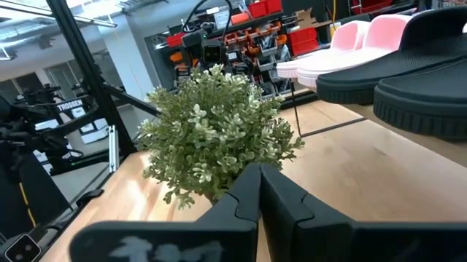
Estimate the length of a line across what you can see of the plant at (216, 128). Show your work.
Real size: about 17.3 cm
Opposite edges: (150, 161), (282, 97)
Apparent size = sqrt((282 - 150)^2 + (161 - 97)^2) = 147 px
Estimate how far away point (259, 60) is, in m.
2.217
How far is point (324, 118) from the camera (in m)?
0.607
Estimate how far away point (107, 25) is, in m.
4.217
